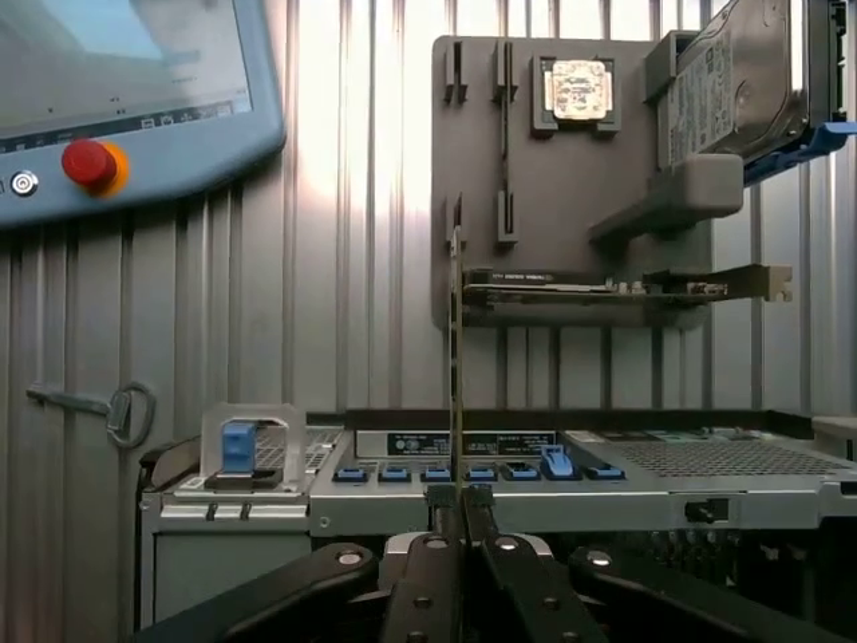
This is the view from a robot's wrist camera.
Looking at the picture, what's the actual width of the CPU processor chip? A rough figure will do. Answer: 47 millimeters.
